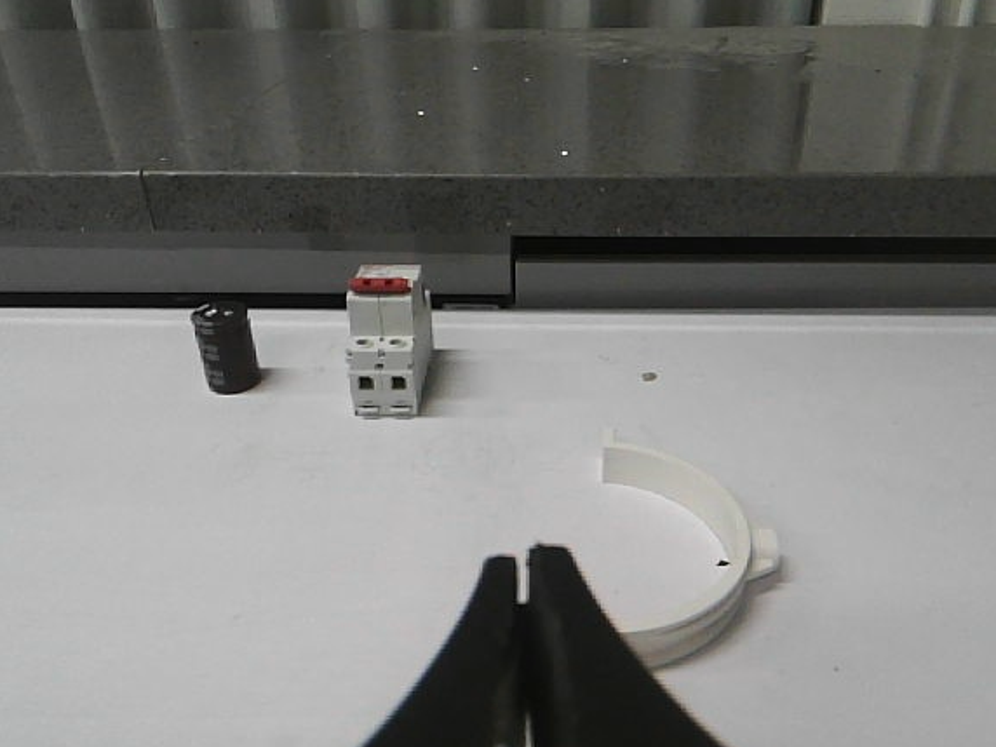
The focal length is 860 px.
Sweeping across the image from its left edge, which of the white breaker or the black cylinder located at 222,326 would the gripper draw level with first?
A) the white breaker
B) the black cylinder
B

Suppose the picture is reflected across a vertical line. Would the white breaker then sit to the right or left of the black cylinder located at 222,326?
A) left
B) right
A

